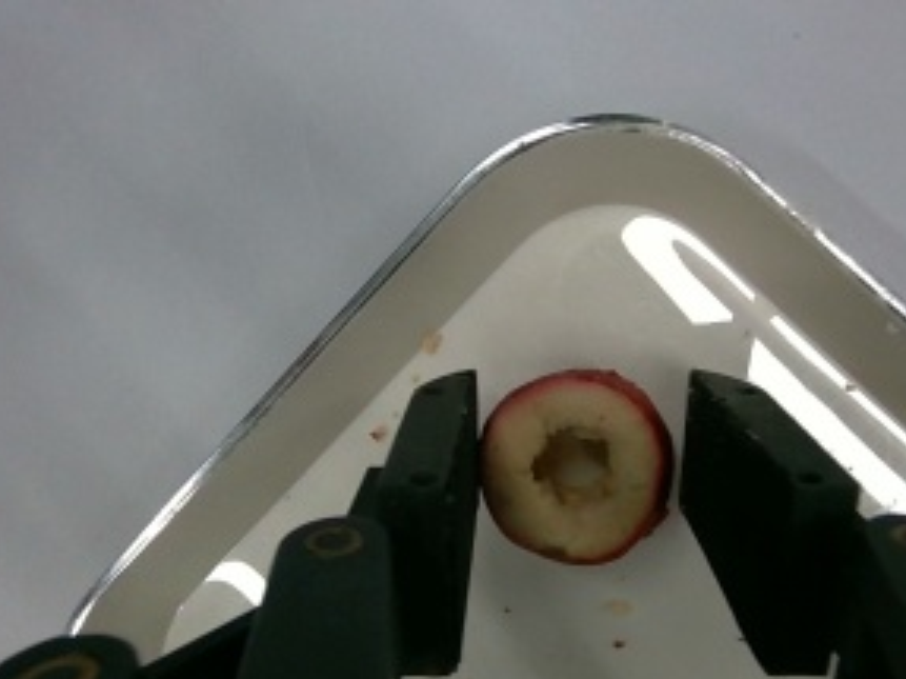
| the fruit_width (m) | 0.02 |
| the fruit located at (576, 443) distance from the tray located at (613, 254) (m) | 0.04 |
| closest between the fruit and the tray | fruit |
